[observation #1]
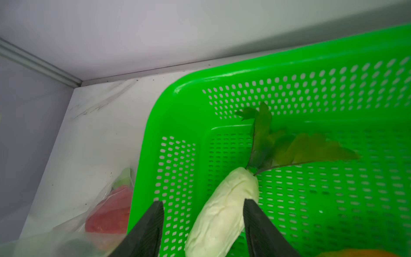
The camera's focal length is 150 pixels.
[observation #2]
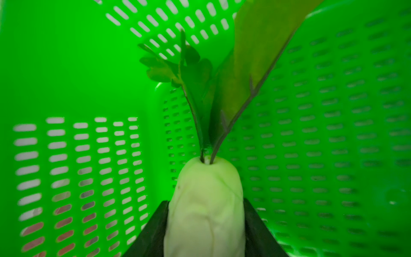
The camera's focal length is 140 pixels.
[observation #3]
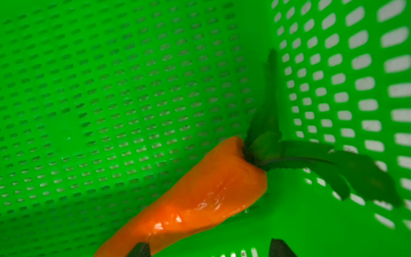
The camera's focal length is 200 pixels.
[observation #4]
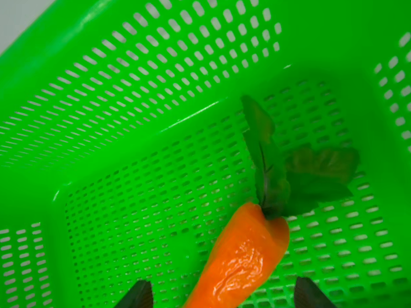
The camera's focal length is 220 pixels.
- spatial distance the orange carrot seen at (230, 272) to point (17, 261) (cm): 21.7
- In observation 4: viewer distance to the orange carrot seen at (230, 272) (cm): 13.5
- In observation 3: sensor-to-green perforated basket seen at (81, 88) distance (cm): 15.0
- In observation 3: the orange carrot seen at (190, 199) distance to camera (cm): 11.6
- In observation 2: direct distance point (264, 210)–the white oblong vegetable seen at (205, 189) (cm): 5.4
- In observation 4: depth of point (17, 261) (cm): 22.4
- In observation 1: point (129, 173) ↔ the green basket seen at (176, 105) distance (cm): 19.6
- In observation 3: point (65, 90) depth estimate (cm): 15.1
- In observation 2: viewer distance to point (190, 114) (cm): 12.3
